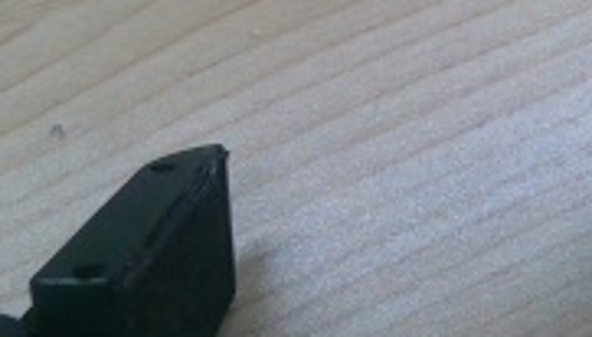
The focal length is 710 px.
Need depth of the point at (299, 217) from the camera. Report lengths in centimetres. 11.4 centimetres
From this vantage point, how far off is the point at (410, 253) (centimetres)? 10.9 centimetres
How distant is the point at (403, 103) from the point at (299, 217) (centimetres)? 2.7 centimetres
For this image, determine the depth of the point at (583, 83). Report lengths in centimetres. 11.9 centimetres
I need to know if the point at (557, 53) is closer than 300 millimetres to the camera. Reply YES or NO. YES
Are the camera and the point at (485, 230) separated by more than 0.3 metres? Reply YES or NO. NO
